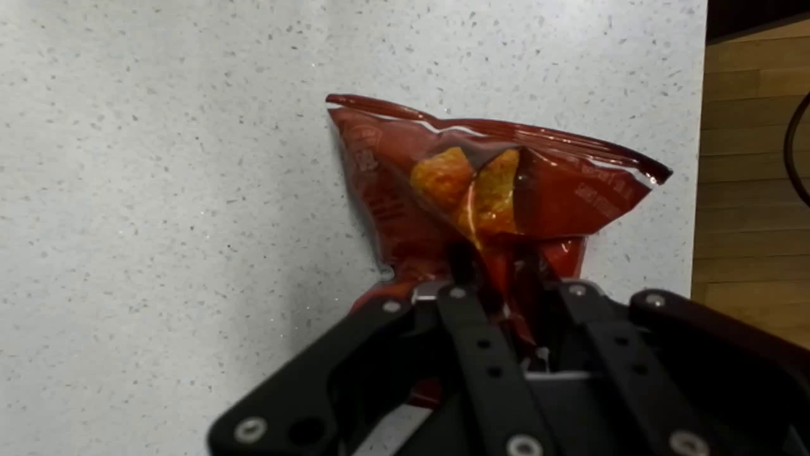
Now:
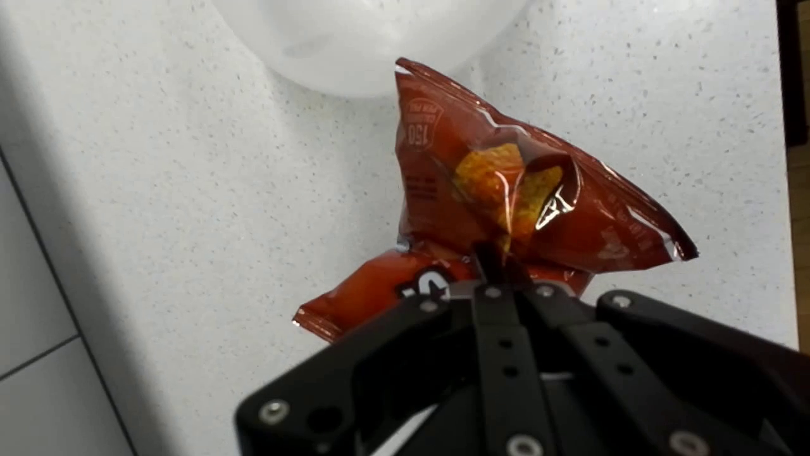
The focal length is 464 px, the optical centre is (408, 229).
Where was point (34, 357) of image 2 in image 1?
out of view
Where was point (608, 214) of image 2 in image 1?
moved
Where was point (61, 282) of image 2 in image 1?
out of view
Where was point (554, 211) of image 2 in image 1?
moved
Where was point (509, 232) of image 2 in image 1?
moved
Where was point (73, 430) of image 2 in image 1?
out of view
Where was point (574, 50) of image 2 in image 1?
out of view
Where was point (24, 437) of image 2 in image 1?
out of view
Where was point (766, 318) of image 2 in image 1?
hidden
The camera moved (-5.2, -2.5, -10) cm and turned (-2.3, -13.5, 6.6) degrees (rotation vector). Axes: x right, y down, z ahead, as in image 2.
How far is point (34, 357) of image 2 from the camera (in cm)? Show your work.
Match in image 1: out of view, so can't triangulate
Estimated depth ≈ 45.4 cm
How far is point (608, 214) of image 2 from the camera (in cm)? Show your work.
Match in image 1: it moved, so can't triangulate
Estimated depth ≈ 14.8 cm
